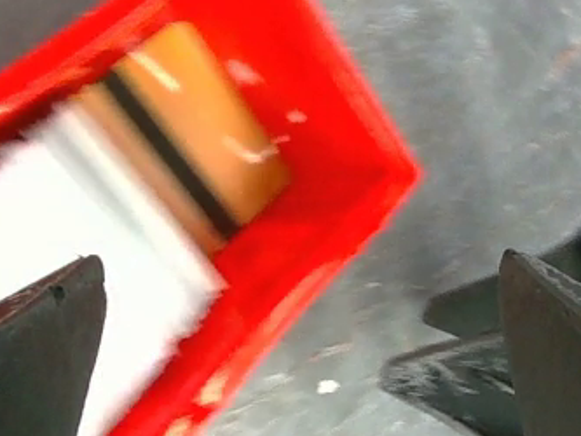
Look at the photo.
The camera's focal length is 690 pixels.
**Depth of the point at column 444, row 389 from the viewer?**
The camera is 260 millimetres from the point at column 444, row 389.

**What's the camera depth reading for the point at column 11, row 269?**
214 millimetres.

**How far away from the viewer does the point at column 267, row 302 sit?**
It's 238 millimetres away.

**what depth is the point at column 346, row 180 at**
The depth is 279 millimetres.

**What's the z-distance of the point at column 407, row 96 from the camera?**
Somewhere near 365 millimetres.

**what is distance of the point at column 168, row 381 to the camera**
The depth is 230 millimetres.

